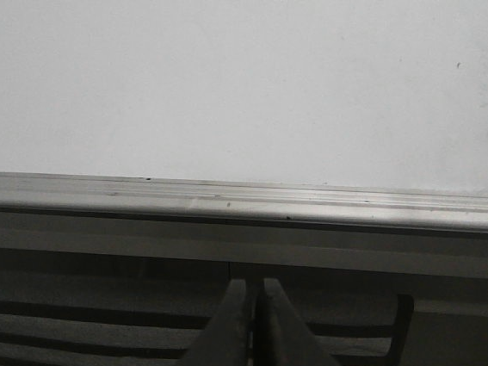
Question: how far sideways is the whiteboard near x=236, y=85 from the tool tip
Answer: Left 7 millimetres

Question: would 90 millimetres of forward travel leave the gripper short of the grey rail near x=254, y=200
A. Yes
B. No
Answer: A

Question: How much further along its pointing direction must the tool tip go to reach the level of the whiteboard near x=236, y=85?
A. 285 millimetres
B. 539 millimetres
C. 151 millimetres
D. 1018 millimetres
Answer: C

